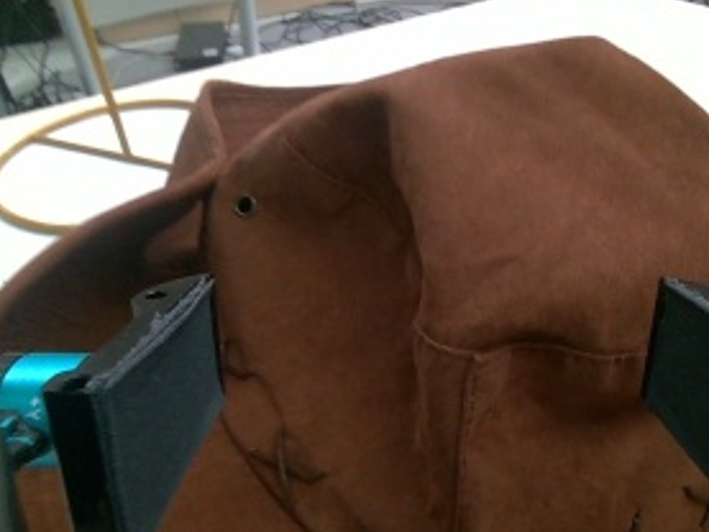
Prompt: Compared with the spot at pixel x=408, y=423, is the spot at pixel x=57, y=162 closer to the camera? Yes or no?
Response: No

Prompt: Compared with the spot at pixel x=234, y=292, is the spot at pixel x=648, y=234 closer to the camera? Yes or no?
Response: Yes

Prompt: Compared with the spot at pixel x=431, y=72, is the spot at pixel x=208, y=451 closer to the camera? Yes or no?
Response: No

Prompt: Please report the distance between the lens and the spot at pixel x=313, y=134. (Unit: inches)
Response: About 6.5 in

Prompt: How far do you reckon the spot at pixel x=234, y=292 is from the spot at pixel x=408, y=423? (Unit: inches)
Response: About 2.8 in

